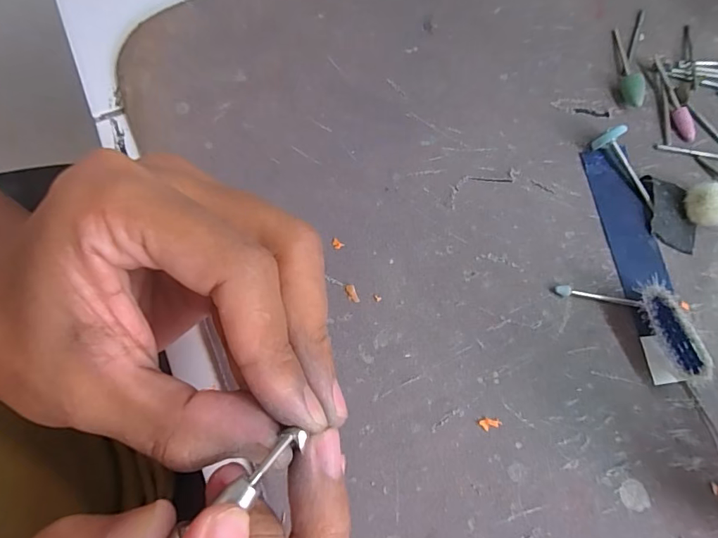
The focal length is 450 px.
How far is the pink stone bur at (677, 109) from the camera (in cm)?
21.0
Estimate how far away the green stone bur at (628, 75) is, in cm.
21.2
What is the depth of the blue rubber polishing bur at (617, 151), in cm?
19.7
